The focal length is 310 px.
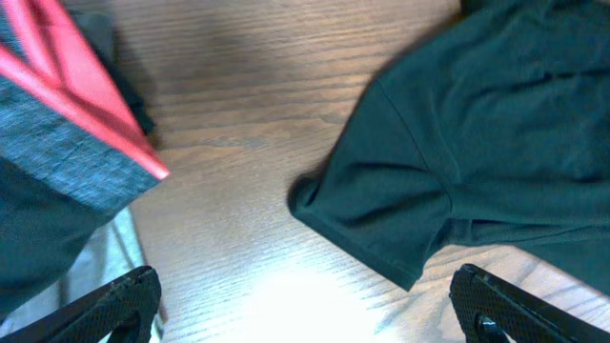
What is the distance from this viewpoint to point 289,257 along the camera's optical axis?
0.278 m

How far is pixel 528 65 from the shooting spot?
35.3 centimetres

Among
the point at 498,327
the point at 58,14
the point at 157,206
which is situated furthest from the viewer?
the point at 157,206

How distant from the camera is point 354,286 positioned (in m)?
0.287

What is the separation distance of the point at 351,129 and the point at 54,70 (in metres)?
0.227

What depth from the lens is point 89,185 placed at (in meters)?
0.181

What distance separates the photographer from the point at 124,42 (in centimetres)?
26.7

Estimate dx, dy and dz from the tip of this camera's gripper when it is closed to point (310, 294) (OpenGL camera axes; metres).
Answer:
(0.004, -0.077, -0.183)

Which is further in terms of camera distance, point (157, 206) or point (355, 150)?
point (355, 150)

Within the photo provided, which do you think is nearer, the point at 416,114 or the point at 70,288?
the point at 70,288

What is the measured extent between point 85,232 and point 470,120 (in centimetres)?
35.4

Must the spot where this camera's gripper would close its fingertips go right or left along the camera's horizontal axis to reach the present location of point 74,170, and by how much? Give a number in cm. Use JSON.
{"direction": "left", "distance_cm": 13.3}

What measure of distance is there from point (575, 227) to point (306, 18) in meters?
0.358

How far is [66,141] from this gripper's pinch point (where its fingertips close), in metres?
0.165

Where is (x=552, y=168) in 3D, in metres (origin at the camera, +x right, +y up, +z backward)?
(0.273, 0.004, -0.341)

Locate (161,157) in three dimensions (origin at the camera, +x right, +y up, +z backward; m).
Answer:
(-0.124, 0.012, -0.264)

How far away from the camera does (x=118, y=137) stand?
0.191 meters

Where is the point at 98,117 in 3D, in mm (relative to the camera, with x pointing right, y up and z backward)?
(-130, 34, -192)

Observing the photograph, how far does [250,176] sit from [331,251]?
10.1 centimetres

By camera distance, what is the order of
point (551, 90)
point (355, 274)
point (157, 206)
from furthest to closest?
point (551, 90), point (355, 274), point (157, 206)

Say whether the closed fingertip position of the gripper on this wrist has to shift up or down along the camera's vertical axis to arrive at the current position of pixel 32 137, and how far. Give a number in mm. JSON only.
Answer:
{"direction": "up", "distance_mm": 52}

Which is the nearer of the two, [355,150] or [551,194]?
[355,150]

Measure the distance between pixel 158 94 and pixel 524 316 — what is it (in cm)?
28.6

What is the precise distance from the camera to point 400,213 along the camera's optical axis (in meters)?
0.301

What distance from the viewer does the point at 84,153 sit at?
0.586 ft

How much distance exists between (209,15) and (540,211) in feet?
1.273

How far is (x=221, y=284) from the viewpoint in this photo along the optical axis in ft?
0.866
